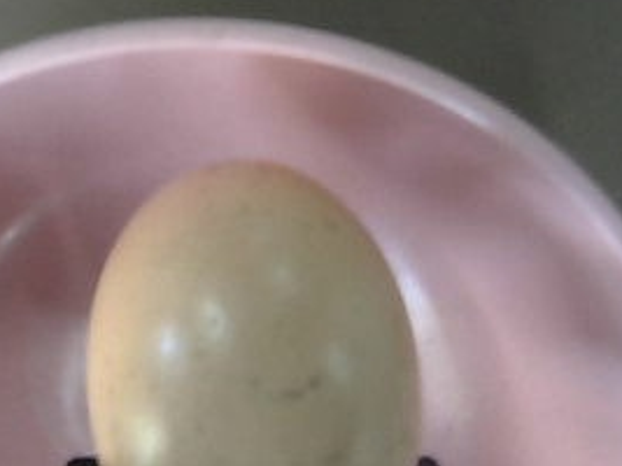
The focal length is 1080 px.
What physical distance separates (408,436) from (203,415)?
0.03m

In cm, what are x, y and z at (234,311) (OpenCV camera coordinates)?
(-0.9, 0.9, 13.2)

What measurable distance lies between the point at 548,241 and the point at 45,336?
8.2 cm

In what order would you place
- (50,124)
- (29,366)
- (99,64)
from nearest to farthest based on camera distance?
(99,64) < (50,124) < (29,366)

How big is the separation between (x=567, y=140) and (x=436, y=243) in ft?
0.12

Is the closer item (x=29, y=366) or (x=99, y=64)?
(x=99, y=64)

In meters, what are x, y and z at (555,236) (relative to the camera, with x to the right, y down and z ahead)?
(0.031, 0.000, 0.146)

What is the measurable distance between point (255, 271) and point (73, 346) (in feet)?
0.19

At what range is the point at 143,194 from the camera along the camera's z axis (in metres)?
0.17

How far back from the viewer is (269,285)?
133 millimetres

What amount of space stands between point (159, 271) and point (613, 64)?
0.301 feet

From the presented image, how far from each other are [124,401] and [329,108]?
48 millimetres

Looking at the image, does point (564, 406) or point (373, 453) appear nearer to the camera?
point (373, 453)

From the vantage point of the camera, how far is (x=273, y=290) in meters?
0.13

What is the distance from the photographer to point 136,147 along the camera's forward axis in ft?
0.53

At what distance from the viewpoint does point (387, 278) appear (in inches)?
5.67

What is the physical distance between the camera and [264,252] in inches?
5.30

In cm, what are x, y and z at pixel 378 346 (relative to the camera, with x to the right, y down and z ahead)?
(0.8, 1.4, 13.9)

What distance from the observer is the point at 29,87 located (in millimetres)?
125

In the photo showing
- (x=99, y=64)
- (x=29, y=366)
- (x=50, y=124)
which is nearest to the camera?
(x=99, y=64)

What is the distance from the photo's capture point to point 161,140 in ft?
0.53

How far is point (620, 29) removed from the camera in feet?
0.60

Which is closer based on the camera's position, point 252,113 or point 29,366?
point 252,113
